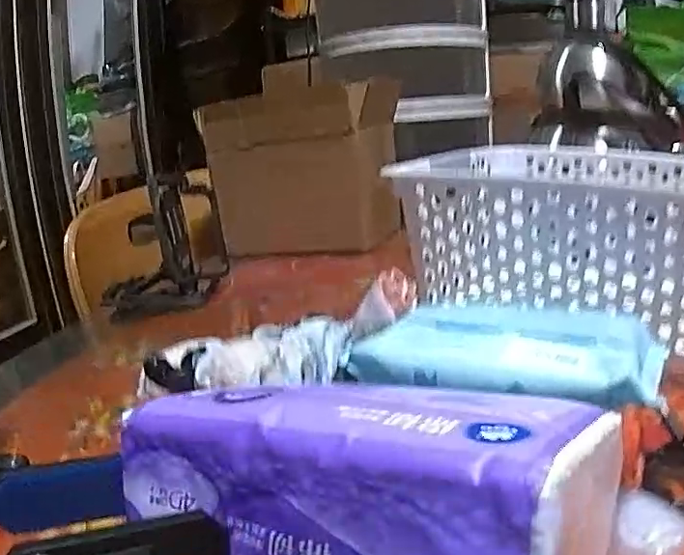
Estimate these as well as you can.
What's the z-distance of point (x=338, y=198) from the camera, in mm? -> 666 mm.
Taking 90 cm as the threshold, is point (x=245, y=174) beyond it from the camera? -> No.
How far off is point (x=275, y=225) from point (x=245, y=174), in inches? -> 2.9 in.
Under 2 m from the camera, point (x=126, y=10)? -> Yes.
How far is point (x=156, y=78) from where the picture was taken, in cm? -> 108.2 cm.
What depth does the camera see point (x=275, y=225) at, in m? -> 0.711 m.
